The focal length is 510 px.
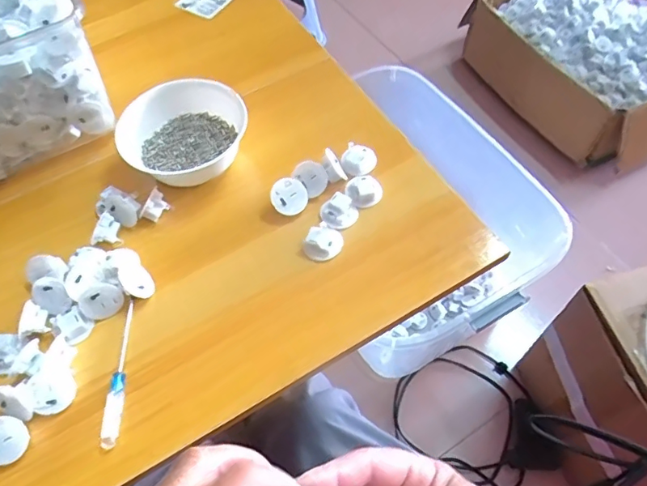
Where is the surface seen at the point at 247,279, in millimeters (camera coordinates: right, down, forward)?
(-65, 31, 443)

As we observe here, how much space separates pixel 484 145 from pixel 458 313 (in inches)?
11.42

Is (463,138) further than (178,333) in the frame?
Yes

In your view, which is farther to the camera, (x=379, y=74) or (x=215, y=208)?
(x=379, y=74)

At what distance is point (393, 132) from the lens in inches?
19.28

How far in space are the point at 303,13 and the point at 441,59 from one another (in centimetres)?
32.1

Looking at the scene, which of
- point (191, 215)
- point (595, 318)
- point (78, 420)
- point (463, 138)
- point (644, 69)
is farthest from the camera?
point (644, 69)

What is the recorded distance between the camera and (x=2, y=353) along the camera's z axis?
397mm

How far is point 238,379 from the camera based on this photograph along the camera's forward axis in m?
0.407

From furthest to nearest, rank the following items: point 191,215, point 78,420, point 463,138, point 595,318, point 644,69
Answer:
point 644,69, point 463,138, point 595,318, point 191,215, point 78,420

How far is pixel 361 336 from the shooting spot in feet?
1.367

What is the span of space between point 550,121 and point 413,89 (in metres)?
0.346

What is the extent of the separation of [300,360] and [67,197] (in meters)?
0.282

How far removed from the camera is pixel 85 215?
1.627ft

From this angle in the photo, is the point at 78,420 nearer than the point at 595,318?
Yes

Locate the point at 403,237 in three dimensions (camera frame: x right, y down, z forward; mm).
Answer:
(69, -5, 445)

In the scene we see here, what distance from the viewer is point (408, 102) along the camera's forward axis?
34.31 inches

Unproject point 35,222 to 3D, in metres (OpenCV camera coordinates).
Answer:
(-0.277, -0.020, 0.492)

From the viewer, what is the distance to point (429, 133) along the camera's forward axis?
2.893 feet

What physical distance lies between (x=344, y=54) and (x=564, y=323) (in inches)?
33.25

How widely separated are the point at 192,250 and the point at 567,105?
2.641 ft

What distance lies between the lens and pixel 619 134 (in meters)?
0.922

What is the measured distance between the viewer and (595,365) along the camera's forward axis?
612 mm
